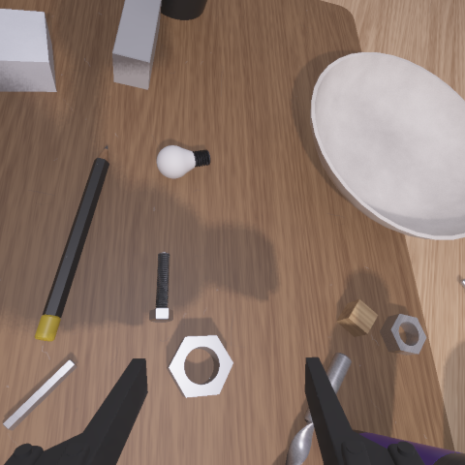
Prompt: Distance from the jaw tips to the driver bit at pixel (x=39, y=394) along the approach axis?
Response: 21 mm

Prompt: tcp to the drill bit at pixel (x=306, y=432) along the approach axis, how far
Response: 42 mm

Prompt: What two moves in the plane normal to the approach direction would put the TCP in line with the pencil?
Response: 95 mm left, 44 mm up

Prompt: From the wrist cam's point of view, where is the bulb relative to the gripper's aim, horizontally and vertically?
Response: 36 mm left, 97 mm up

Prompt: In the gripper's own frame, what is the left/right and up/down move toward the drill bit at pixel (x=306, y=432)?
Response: 45 mm right, 64 mm down

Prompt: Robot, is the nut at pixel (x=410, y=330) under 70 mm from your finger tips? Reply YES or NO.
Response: NO

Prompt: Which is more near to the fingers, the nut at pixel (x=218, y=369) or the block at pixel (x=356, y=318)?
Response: The nut

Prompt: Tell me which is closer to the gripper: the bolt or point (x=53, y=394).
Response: The bolt

